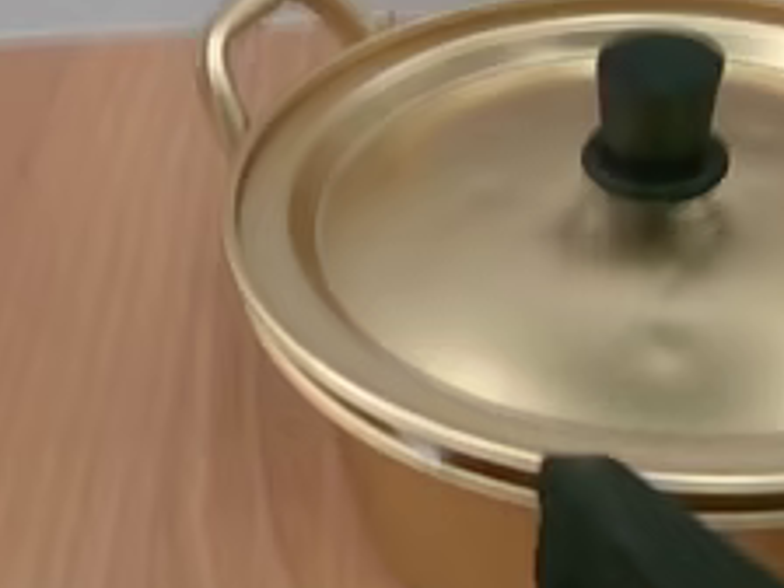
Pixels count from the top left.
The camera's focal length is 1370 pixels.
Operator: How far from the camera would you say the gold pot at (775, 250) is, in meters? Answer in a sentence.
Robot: Relative to the camera, the gold pot at (775, 250) sits at a depth of 0.243 m.
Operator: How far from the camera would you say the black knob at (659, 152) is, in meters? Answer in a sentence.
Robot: Relative to the camera, the black knob at (659, 152) sits at a depth of 0.253 m.
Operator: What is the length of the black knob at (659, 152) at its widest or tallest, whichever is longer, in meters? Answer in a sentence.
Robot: Tip to tip, the black knob at (659, 152) measures about 0.031 m.
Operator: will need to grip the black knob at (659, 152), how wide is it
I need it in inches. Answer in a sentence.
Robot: The span of the black knob at (659, 152) from edge to edge is 0.8 in.
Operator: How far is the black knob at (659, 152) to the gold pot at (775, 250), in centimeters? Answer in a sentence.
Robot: The Euclidean distance from the black knob at (659, 152) to the gold pot at (775, 250) measures 2.7 cm.
